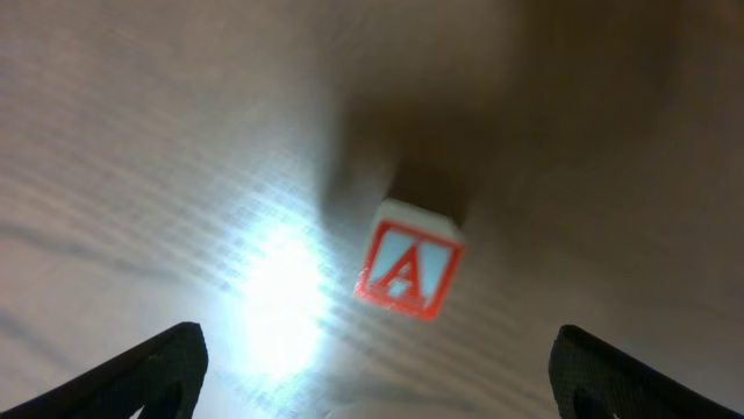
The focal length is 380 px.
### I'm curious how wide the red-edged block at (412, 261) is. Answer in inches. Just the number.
1.2

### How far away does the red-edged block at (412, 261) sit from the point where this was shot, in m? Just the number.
0.124

